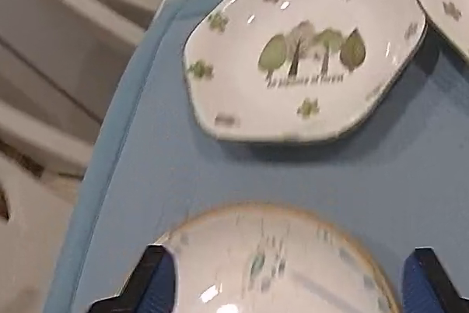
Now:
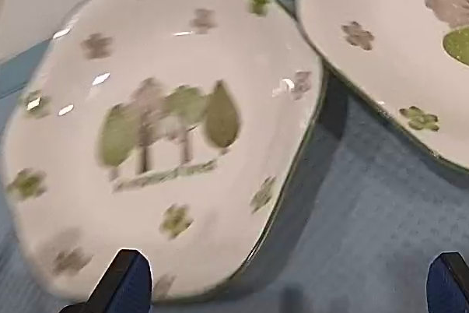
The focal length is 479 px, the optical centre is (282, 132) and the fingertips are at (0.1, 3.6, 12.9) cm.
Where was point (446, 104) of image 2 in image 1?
out of view
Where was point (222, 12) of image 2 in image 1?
out of view
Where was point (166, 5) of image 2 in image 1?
out of view
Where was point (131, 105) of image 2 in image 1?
[289, 35]
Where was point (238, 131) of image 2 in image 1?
[363, 60]
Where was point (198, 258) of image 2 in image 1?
[321, 127]
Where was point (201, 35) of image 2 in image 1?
out of view
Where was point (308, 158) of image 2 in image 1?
[405, 75]
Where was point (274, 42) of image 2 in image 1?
[397, 7]
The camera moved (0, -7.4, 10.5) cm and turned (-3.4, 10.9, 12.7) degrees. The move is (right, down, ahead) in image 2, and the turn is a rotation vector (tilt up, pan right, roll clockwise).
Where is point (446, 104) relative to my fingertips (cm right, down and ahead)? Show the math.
In image 1: out of view, so can't triangulate
Depth ~ 19.2 cm
Right of the camera ~ 6.9 cm
Down from the camera ~ -1.2 cm
Offset = (right, down, depth) - fingertips = (6.9, -1.2, 19.2) - (0.1, 3.6, 12.9) = (6.8, -4.8, 6.3) cm
If I closed now, would that point be between the fingertips? no
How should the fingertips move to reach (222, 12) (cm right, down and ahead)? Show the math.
In image 1: out of view, so can't triangulate
Depth ~ 23.9 cm
Right of the camera ~ -3.1 cm
Down from the camera ~ -6.1 cm
Offset = (right, down, depth) - fingertips = (-3.1, -6.1, 23.9) - (0.1, 3.6, 12.9) = (-3.2, -9.7, 11.0) cm
If I closed now, would that point be between the fingertips? no
